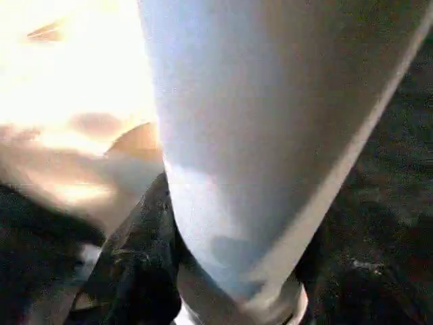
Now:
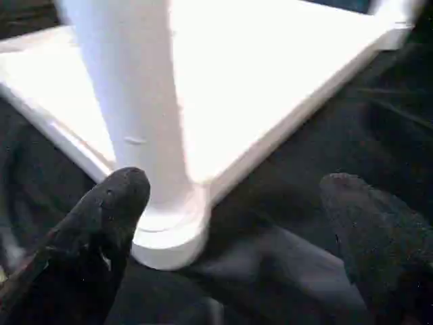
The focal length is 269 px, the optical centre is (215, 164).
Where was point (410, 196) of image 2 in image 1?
out of view
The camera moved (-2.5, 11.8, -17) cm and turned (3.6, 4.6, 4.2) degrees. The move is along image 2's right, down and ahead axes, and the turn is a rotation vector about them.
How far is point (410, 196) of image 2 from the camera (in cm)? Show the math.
Match in image 1: out of view, so can't triangulate
Depth by eye ≈ 24.9 cm
